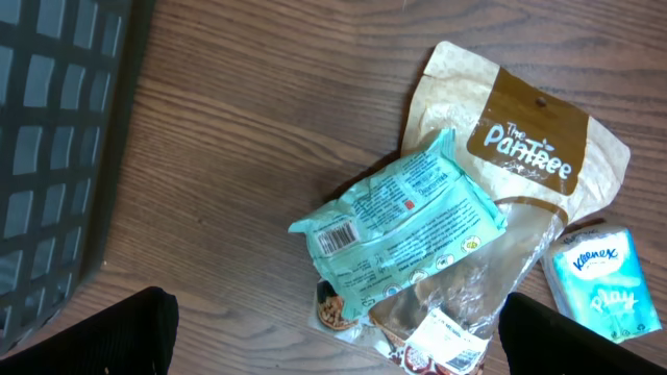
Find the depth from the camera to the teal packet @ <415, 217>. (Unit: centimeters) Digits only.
21.4

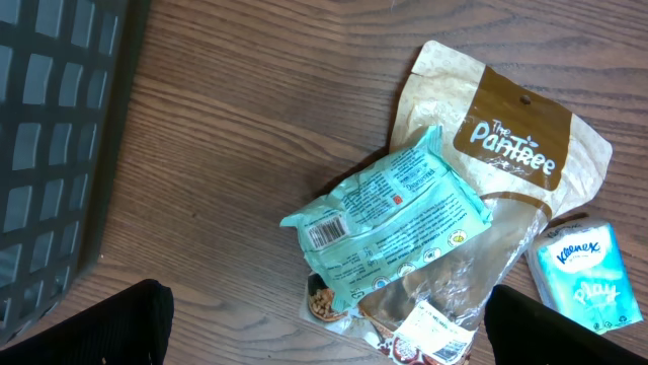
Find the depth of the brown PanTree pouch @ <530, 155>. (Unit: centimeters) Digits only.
20.5

